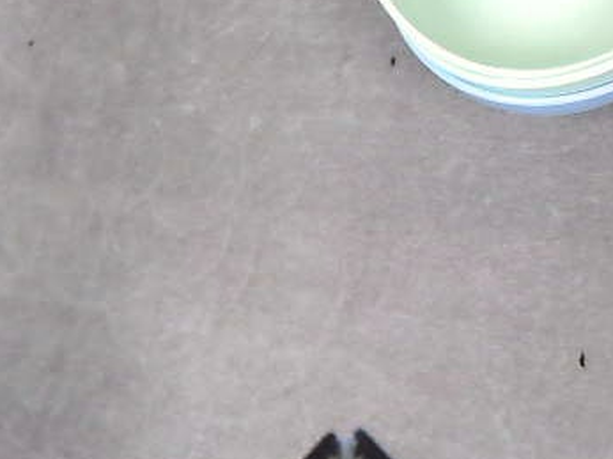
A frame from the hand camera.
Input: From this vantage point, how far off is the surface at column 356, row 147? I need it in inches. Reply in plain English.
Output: The distance from the camera to the surface at column 356, row 147 is 15.2 in.
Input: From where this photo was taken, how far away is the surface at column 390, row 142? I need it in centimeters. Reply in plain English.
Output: The surface at column 390, row 142 is at a depth of 37.9 cm.
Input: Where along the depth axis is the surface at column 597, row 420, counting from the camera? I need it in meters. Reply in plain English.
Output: The camera is separated from the surface at column 597, row 420 by 0.314 m.
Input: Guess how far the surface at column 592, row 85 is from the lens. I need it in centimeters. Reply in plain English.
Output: From the viewpoint of this photo, the surface at column 592, row 85 is 29.4 cm away.
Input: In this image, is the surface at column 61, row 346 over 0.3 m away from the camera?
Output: Yep
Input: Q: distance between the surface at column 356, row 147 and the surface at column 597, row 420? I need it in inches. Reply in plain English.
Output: The direct distance between the surface at column 356, row 147 and the surface at column 597, row 420 works out to 6.5 in.
